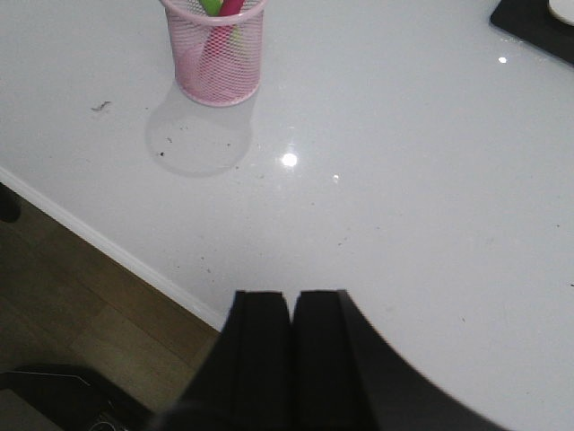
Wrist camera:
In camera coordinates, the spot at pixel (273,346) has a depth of 9.0 centimetres.
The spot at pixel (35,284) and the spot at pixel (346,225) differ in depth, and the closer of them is the spot at pixel (346,225).
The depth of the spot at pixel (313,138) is 40.5 centimetres.
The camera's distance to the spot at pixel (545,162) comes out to 41.7 centimetres.
